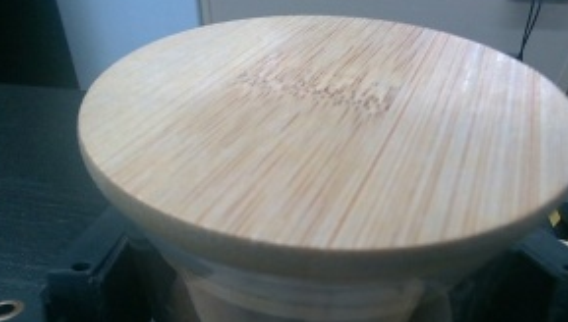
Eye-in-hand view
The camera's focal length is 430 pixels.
closest to cam between point (120, 46) and point (252, 128)?
=> Point (252, 128).
Let me know the depth of point (54, 4). Round it.
=> 141 centimeters.
Compare the depth of point (128, 42) and point (282, 293). Which is farther?
=> Point (128, 42).
I want to know how far point (362, 132) is from the camera. Round it.
=> 6 centimeters.
